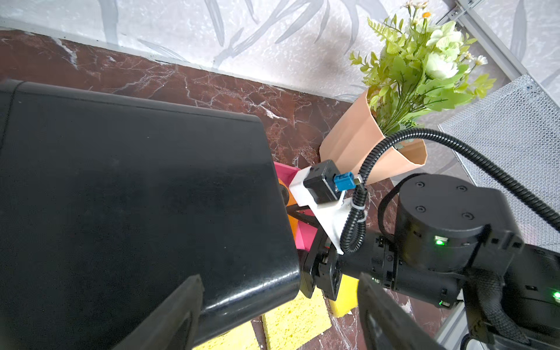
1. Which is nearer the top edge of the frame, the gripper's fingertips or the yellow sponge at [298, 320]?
the gripper's fingertips
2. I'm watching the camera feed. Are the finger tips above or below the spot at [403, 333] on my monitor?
above
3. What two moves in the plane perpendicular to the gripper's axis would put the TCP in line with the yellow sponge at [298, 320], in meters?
0.033 m to the right; 0.258 m down
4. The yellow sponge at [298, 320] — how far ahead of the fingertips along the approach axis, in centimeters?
12.4 cm
